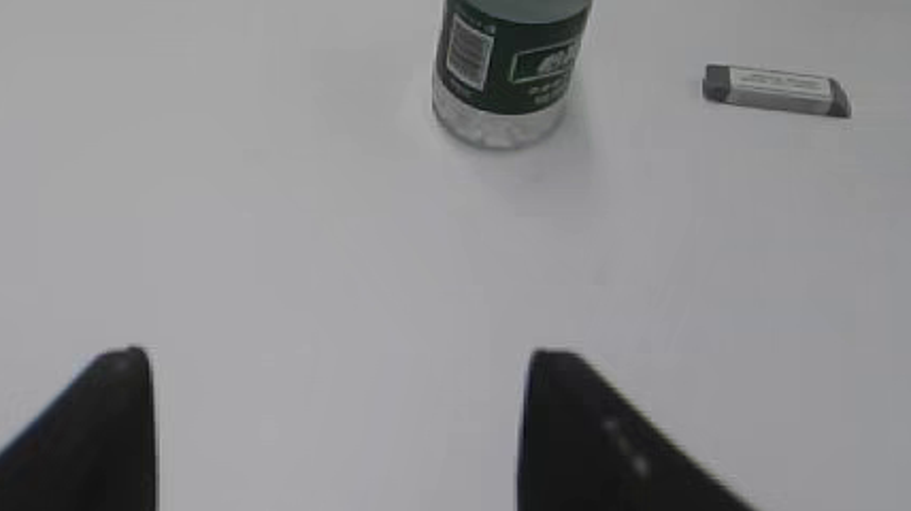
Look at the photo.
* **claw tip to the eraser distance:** 15.9 inches
